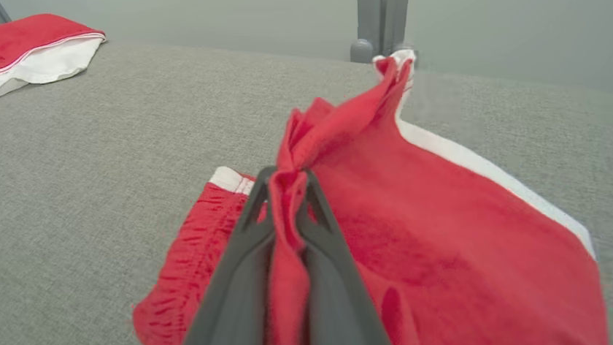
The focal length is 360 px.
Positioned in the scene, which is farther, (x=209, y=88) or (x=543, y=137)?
(x=209, y=88)

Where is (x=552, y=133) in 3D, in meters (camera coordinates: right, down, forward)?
(0.164, -0.026, 0.252)

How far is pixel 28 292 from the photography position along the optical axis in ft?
0.648

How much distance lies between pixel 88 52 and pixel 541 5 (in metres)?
0.600

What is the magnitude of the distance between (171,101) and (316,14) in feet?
1.275

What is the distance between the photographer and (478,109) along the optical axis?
0.276 metres

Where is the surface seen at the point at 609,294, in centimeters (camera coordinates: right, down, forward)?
(13.9, 5.6, 17.7)

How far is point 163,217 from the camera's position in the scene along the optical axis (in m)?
0.222

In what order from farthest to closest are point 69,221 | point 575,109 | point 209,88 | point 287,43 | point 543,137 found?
point 287,43 → point 209,88 → point 575,109 → point 543,137 → point 69,221

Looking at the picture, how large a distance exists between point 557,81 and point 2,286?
0.702m

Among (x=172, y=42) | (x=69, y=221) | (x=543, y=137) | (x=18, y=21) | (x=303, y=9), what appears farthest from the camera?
(x=172, y=42)

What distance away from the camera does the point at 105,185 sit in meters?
0.246

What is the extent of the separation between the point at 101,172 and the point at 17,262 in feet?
0.255

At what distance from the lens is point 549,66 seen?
1.818 feet

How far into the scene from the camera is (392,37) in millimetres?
603

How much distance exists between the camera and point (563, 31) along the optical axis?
1.678 feet

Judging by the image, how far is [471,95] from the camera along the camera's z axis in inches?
11.41

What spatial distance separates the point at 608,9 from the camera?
0.475 m

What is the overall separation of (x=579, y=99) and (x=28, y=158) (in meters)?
0.437

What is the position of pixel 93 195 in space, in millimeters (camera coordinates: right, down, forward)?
(-150, 17, 240)

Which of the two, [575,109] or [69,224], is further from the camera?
[575,109]

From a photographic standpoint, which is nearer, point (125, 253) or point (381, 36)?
point (125, 253)

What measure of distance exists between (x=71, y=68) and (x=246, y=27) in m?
0.369
